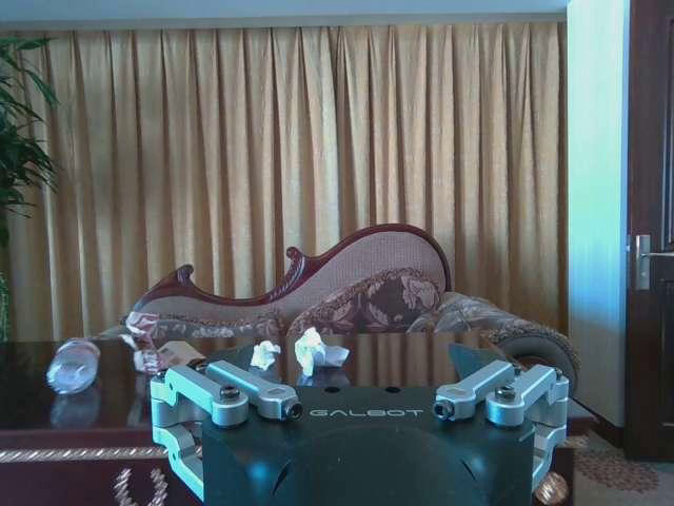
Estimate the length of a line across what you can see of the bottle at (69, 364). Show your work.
True span ≈ 6.7 cm
Edge pixels: (54, 357), (94, 377)
Apparent span = √((94 - 54)² + (377 - 357)²) = 45 px
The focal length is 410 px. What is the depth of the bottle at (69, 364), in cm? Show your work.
Distance from the camera = focal length × true span / apparent span = 410 × 6.7 / 45 = 61.0 cm
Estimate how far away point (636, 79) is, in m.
1.742
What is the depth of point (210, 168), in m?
2.632
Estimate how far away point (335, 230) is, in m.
2.590
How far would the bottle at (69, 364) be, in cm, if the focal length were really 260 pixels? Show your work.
Distance from the camera = focal length × true span / apparent span = 260 × 6.7 / 45 = 38.7 cm
